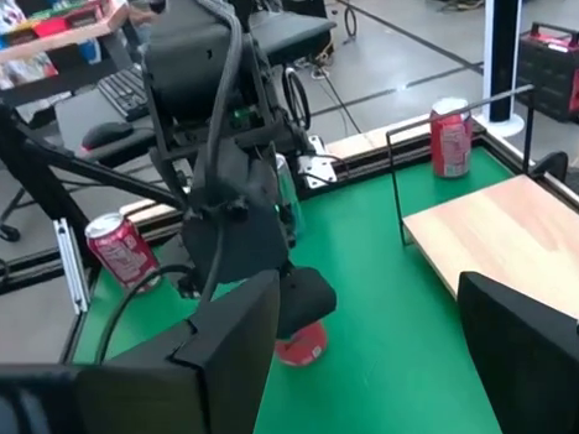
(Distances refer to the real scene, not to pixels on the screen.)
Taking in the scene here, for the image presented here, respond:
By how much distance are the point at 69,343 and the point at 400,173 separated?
0.59 meters

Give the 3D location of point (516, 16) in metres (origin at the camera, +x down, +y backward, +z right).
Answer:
(-1.026, -1.929, 1.159)

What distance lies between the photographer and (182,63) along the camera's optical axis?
278 mm

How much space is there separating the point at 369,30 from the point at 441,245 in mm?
4635

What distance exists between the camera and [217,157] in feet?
0.83

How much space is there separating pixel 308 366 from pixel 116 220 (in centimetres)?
34.2

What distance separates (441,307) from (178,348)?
0.47m

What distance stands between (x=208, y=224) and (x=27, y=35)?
2669mm

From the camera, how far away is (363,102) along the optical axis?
10.172ft

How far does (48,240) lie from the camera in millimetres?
2658

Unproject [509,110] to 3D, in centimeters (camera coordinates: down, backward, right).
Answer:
(-63.6, -226.0, 131.0)

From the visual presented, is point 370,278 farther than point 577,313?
Yes

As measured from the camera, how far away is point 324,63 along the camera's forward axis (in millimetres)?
4017

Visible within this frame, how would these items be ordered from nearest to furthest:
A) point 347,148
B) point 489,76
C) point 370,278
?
point 370,278 < point 347,148 < point 489,76

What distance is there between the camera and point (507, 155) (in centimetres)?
66.0

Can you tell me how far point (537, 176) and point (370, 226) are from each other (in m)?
0.27

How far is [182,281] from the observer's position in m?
0.34

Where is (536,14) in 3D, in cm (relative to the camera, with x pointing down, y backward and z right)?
(-199.1, -367.0, 241.2)

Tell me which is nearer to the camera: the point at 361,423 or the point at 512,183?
the point at 361,423

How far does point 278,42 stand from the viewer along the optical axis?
3.735ft

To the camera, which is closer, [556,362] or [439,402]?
[556,362]

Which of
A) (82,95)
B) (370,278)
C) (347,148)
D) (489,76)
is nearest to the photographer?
(370,278)

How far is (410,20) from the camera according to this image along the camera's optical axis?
445.9cm
